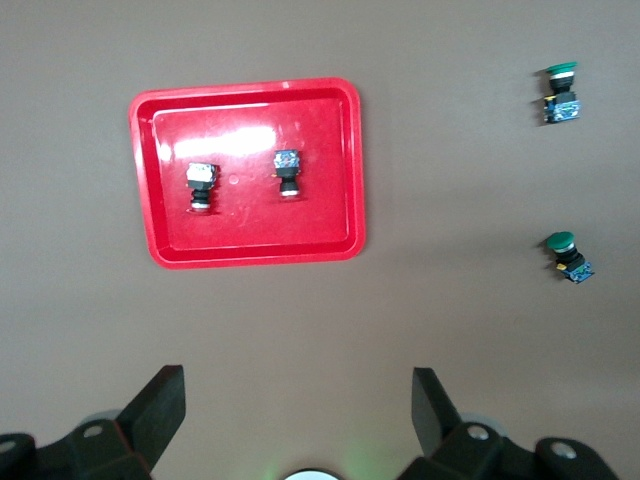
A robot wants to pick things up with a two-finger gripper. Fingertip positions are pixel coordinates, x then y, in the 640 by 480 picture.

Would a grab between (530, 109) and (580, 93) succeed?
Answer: Yes

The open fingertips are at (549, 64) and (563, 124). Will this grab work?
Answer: Yes

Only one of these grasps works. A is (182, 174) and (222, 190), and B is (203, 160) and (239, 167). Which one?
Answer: A

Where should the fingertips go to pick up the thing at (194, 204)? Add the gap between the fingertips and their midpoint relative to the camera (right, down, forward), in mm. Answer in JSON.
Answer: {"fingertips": [[186, 184], [222, 188]], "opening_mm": 56, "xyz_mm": [-182, -88, 592]}

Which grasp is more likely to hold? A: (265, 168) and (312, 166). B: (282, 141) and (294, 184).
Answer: A

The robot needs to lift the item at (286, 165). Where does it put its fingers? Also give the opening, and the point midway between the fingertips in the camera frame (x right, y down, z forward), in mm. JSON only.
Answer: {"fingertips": [[271, 172], [306, 172]], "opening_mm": 54, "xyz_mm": [-52, -108, 587]}

